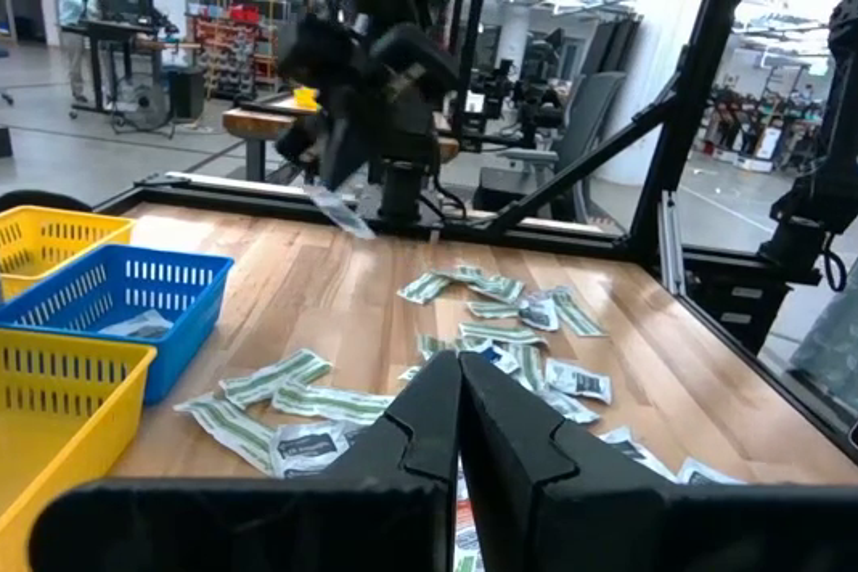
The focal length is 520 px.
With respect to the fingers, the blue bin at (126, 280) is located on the left.
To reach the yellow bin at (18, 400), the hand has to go left.
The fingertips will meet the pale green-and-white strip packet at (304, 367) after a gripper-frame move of 3.8 inches left, 5.6 inches down and 10.8 inches forward.
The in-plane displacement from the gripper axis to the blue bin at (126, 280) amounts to 10.2 inches left and 3.4 inches down.
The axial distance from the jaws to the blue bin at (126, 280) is 13.0 inches.
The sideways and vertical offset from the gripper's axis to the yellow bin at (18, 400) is 10.0 inches left and 4.6 inches down.
